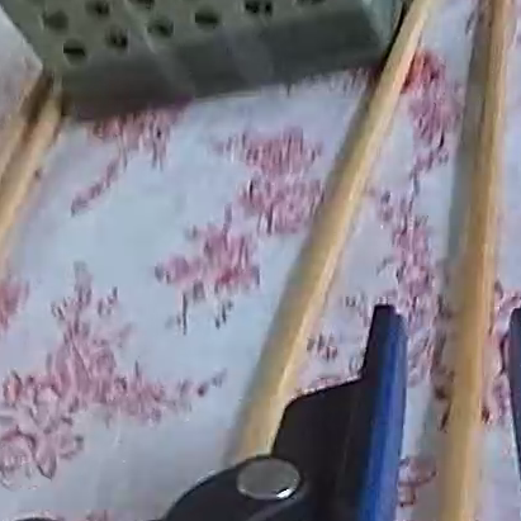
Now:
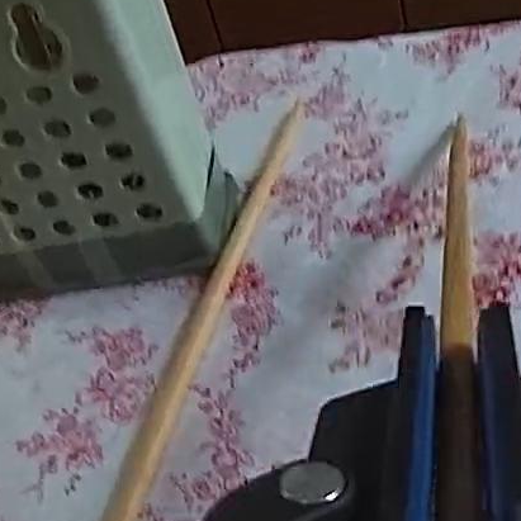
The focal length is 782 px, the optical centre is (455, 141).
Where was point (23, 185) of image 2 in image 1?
out of view
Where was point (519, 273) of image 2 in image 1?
out of view
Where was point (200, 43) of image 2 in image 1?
out of view
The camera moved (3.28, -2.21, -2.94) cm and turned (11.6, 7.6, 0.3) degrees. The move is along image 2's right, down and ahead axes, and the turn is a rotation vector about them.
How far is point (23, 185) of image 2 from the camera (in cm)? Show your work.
Same point in image 1: out of view, so can't triangulate
Depth by eye: about 24.4 cm
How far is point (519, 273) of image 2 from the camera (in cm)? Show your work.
Same point in image 1: out of view, so can't triangulate
Depth by eye: about 26.0 cm
